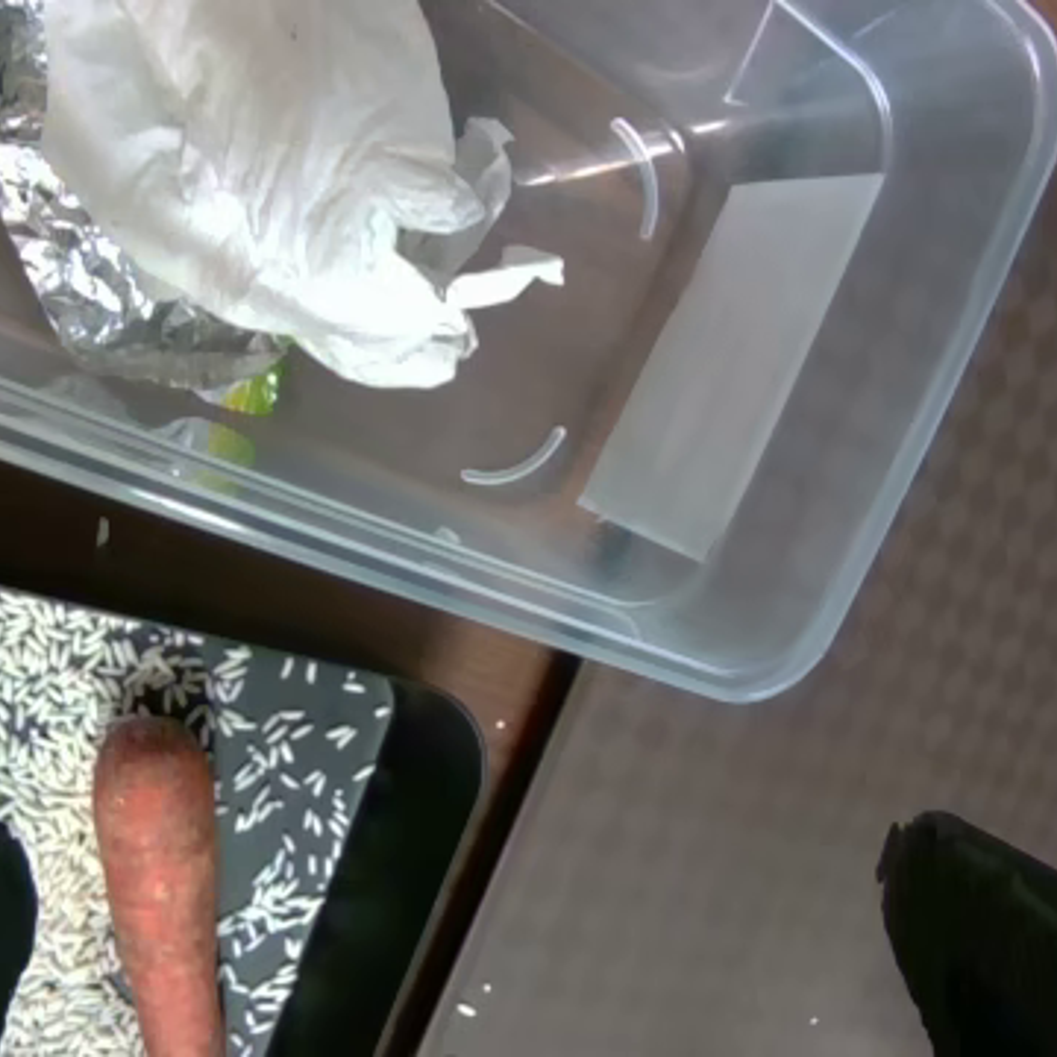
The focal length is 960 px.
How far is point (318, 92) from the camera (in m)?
0.151
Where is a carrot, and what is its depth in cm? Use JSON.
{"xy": [154, 782], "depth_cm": 21.1}
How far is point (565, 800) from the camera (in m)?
0.285
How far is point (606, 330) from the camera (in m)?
0.256
